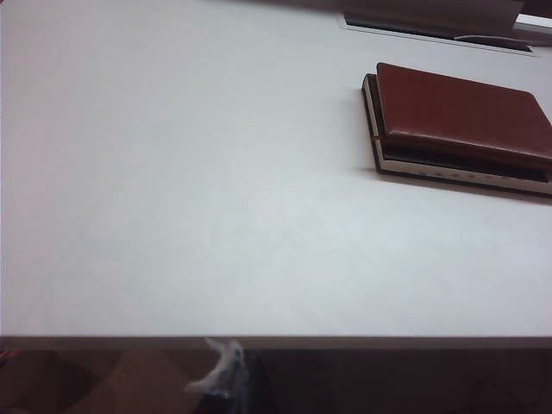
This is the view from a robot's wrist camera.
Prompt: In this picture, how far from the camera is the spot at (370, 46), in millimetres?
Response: 649mm

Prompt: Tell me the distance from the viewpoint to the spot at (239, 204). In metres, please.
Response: 0.38m

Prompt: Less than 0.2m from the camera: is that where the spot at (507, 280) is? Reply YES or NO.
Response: NO

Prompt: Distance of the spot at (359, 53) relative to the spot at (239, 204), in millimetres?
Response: 382mm

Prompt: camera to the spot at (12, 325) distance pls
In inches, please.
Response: 11in

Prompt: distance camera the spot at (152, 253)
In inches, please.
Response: 13in

